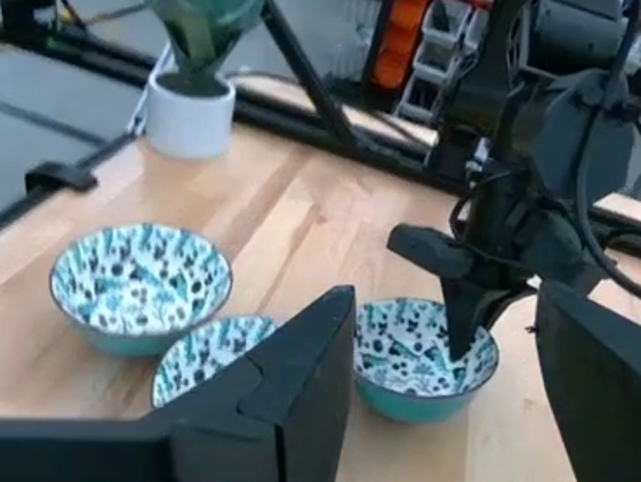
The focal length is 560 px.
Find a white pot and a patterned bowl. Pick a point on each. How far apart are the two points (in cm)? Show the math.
White pot: pixel (186, 118), depth ≈ 62.3 cm
Patterned bowl: pixel (213, 345), depth ≈ 37.9 cm
Difference in the image plane ≈ 22.0 cm
Depth difference = 62.3 - 37.9 = 24.4 cm
Straight-line distance = √(difference in the image plane² + depth difference²) = √(22.0² + 24.4²) = 32.9 cm
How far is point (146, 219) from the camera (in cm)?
53.9
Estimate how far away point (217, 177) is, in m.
0.63
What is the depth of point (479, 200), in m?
0.41
